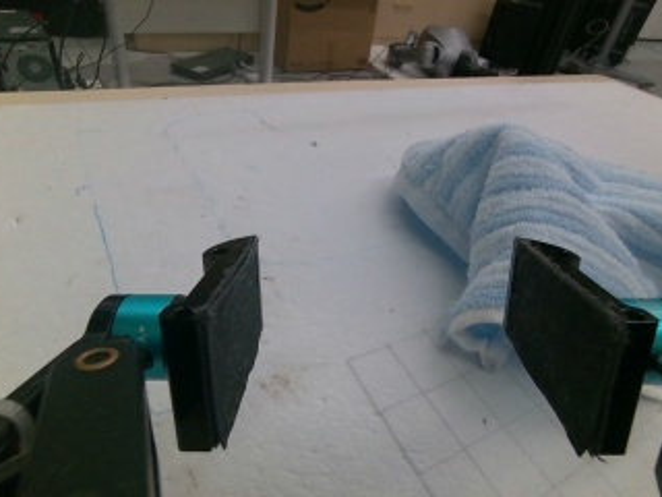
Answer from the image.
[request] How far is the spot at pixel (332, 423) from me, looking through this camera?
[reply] 15.3 centimeters.
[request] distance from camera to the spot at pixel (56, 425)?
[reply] 5.5 centimeters.
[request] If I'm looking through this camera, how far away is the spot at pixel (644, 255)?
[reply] 22.4 centimeters.
